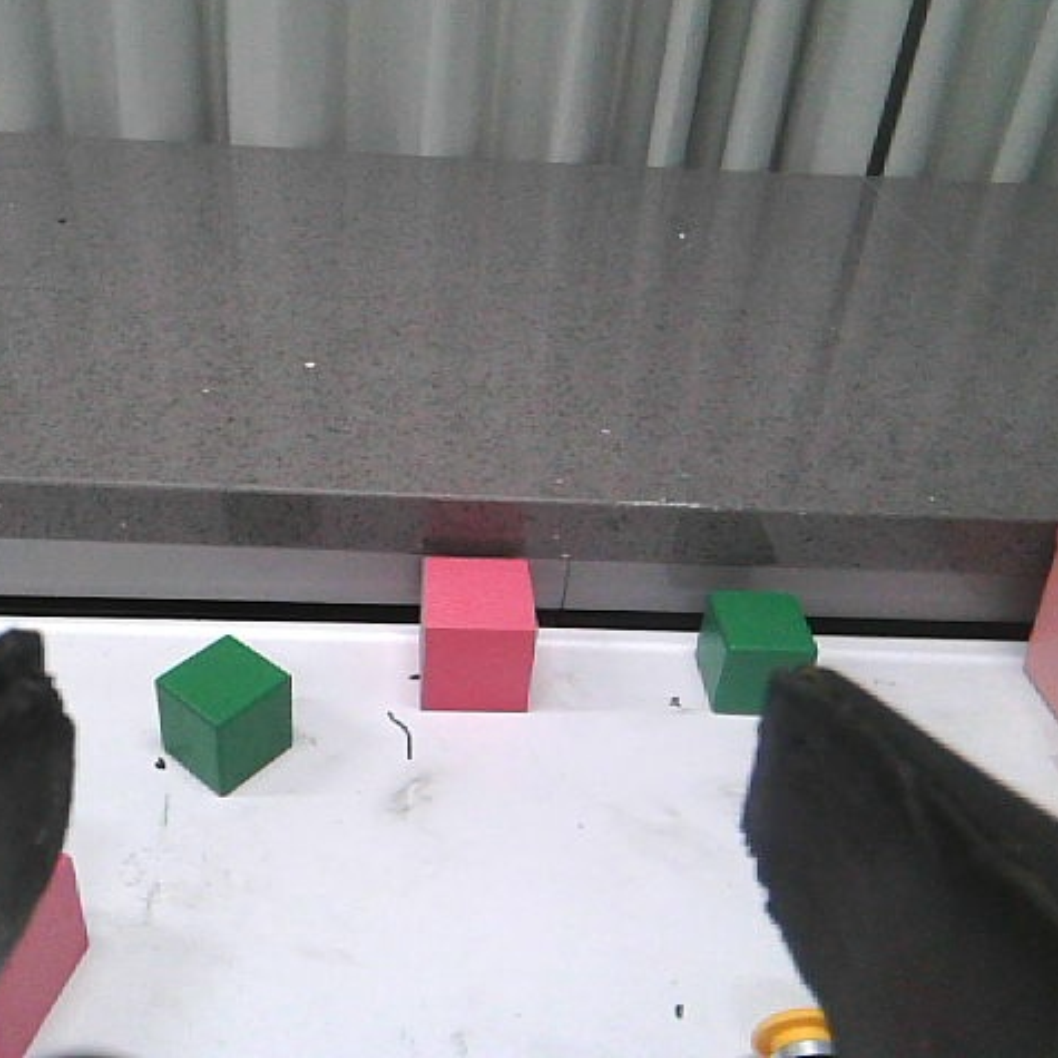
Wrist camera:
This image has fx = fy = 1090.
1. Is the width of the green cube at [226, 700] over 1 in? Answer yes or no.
Yes
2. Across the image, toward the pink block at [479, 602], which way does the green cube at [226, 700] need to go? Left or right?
right
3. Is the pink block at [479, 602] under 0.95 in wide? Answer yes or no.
No
